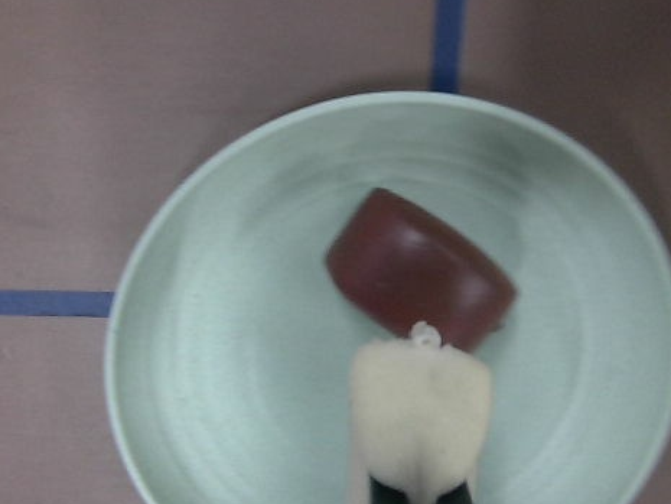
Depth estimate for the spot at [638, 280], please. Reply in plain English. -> In camera coordinates, the spot at [638, 280] has a depth of 22.4 cm.
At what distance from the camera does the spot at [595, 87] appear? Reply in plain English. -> The spot at [595, 87] has a depth from the camera of 23.0 cm.
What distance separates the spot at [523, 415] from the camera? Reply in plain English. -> The camera depth at the spot at [523, 415] is 26.1 cm.
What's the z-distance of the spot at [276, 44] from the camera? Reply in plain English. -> The photo places the spot at [276, 44] at a depth of 22.8 cm.
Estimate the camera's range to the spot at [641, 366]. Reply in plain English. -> The spot at [641, 366] appears at a camera distance of 23.4 cm.
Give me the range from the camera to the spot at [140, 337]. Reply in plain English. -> The distance between the lens and the spot at [140, 337] is 24.2 cm.
